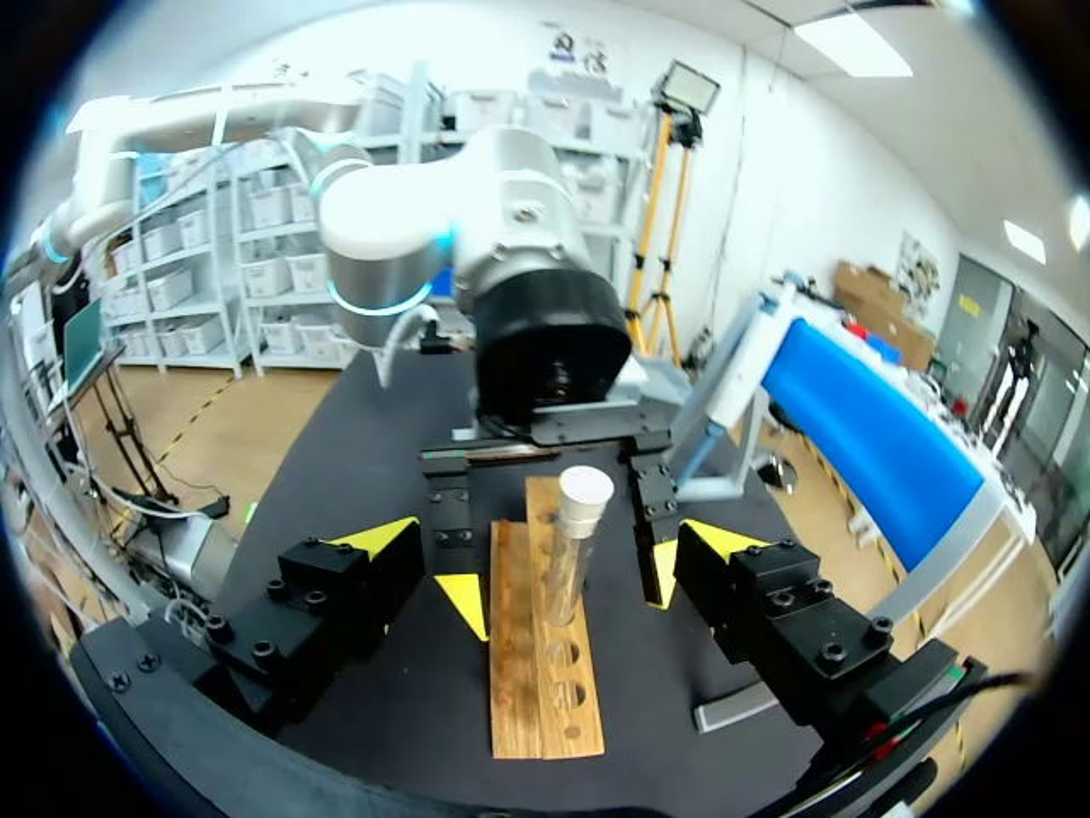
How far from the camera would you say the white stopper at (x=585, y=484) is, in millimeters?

151 mm

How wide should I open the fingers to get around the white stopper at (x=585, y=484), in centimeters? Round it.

2 cm

